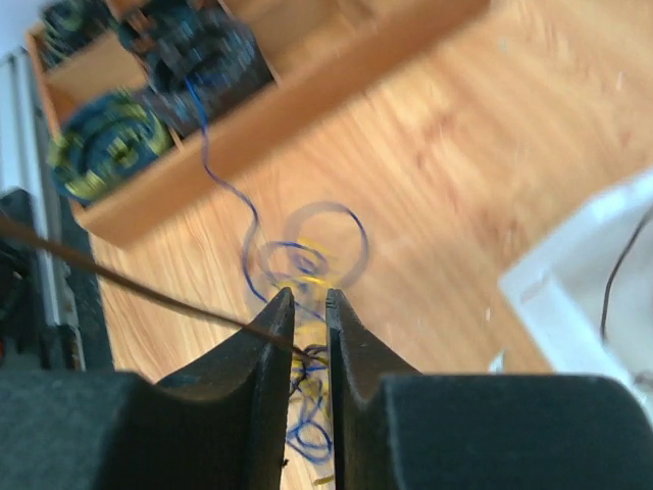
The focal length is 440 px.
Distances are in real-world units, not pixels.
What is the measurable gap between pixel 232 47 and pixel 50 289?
0.783 ft

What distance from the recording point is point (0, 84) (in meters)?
0.486

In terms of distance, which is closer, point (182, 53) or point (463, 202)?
point (463, 202)

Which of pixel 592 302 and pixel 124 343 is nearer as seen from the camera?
pixel 592 302

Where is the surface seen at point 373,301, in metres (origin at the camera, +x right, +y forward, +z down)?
(0.030, 0.274, 0.035)

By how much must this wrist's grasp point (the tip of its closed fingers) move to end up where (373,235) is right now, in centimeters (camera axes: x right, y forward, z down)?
(3.6, 14.2, -2.5)

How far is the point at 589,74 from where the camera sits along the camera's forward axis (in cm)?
29.4

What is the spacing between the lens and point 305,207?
0.315 m

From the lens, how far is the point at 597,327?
231 millimetres

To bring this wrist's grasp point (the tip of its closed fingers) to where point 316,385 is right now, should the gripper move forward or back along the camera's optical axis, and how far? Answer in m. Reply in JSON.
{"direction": "forward", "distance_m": 0.114}

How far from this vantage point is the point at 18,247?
0.363 metres

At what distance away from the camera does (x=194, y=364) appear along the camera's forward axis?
0.085 m

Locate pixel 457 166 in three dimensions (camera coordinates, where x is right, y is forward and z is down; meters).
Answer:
(0.088, 0.295, -0.053)

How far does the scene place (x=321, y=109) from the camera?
13.14 inches

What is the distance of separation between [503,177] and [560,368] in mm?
128

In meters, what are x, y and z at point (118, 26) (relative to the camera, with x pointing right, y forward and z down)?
(-0.168, 0.352, -0.178)

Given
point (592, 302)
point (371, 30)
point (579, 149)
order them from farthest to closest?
point (371, 30), point (579, 149), point (592, 302)

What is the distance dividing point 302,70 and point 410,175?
0.104 m

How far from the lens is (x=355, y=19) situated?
1.150 ft

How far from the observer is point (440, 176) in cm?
29.5

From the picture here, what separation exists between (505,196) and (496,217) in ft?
0.053

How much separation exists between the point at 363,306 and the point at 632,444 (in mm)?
246

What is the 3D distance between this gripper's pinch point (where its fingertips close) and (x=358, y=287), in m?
0.134

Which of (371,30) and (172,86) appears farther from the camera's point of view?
(172,86)

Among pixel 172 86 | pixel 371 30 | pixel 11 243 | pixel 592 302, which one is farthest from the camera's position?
pixel 11 243

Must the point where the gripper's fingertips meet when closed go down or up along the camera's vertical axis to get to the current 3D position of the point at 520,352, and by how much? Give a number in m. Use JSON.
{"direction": "down", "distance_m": 0.040}

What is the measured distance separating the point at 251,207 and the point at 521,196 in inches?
7.34
